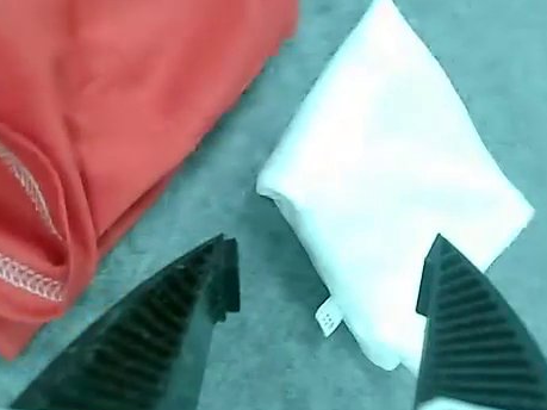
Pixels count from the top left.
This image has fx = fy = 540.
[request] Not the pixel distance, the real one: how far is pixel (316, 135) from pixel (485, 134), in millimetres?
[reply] Approx. 183 millimetres.
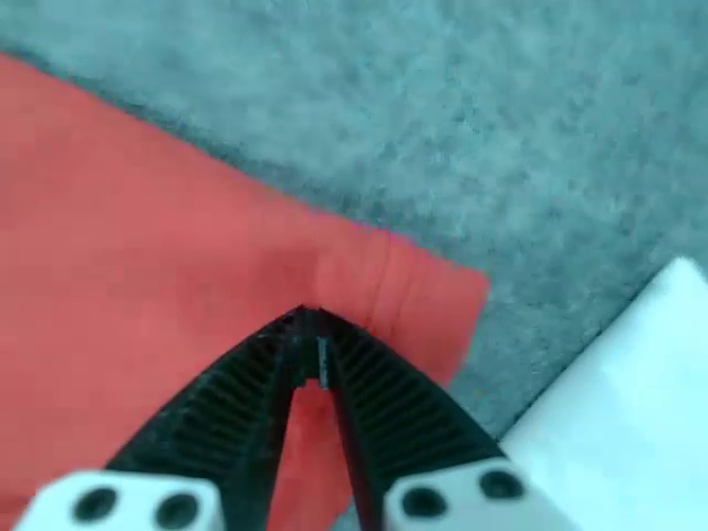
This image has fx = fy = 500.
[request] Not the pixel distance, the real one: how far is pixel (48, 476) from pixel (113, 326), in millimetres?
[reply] Approx. 54 millimetres.
